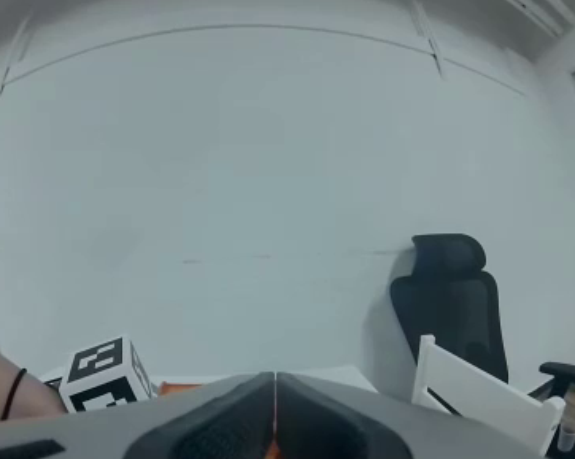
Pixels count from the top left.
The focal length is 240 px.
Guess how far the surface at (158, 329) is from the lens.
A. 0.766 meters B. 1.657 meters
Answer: A
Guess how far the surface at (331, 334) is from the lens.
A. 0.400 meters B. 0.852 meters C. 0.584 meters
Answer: B
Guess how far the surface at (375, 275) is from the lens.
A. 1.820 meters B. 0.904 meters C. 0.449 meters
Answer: B
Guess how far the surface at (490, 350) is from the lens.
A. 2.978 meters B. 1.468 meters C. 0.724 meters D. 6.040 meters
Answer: C
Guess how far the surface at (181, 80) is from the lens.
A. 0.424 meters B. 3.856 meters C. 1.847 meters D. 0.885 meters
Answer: D
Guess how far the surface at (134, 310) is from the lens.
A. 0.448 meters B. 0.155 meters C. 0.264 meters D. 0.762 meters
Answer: D
